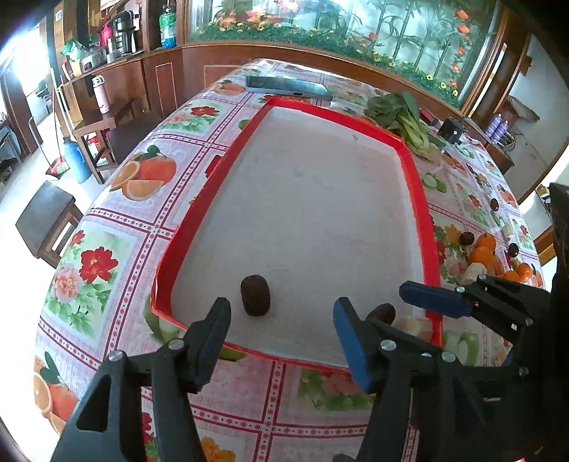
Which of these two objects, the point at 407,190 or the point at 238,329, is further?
the point at 407,190

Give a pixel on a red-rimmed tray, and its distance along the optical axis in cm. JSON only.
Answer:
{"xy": [416, 185], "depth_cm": 21.4}

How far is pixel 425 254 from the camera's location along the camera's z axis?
0.174m

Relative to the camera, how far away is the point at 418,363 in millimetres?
63

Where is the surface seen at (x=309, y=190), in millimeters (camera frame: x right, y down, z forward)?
(28, -53, 208)

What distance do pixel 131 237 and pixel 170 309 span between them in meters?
0.075

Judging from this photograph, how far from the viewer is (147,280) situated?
0.142 meters

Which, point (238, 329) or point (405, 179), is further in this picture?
point (405, 179)

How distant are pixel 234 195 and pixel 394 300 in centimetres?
16.7

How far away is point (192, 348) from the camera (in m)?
0.073

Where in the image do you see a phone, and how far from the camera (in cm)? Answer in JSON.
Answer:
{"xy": [288, 87], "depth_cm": 33.0}

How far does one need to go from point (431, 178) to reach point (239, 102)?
1.073ft

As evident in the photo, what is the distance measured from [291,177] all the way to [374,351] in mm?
181

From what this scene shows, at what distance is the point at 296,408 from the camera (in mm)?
116

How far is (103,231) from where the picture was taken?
14.7cm

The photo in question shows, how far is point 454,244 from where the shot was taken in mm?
213

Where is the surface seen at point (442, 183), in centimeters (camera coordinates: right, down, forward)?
(25.9, -9.8, 27.2)

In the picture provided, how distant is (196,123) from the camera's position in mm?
238

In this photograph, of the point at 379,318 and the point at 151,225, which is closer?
the point at 379,318
